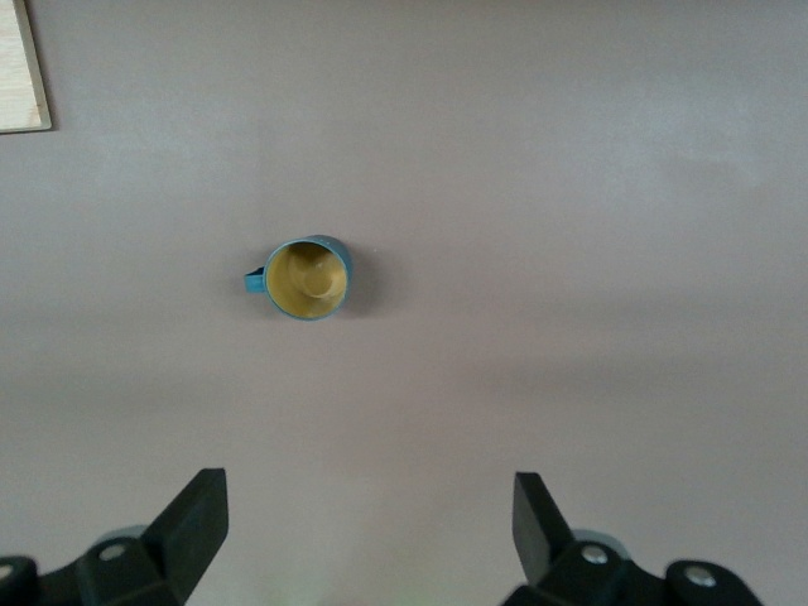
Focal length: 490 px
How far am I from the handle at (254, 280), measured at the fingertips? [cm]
The gap is 36.4cm.
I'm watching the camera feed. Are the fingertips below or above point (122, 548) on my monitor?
The fingertips appear above point (122, 548) in the frame.
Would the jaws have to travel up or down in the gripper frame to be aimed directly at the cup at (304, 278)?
Go up.
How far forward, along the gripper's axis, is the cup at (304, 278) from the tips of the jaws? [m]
I'd say 0.414m.
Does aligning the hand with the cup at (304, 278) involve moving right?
No.
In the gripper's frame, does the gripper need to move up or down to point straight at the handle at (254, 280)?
It's up.
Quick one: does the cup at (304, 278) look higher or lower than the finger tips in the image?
The cup at (304, 278) is higher in the image.
